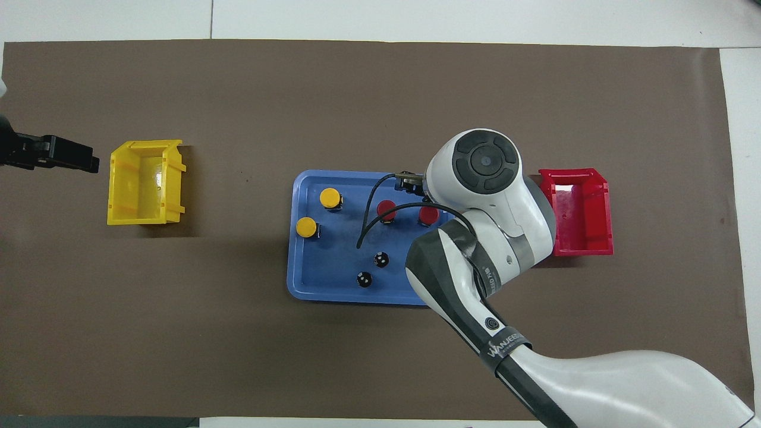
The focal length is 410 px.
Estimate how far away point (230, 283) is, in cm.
84.3
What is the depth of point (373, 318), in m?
0.837
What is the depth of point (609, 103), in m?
0.884
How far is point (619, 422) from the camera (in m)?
0.331
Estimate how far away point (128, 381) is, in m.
0.814
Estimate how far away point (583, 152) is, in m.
0.874
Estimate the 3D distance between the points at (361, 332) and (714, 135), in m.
0.866
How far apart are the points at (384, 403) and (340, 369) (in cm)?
11.0
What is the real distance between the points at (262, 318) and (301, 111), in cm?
44.6
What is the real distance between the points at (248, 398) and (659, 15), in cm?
121.1
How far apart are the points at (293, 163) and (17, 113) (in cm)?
61.3
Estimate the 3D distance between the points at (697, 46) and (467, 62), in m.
0.513
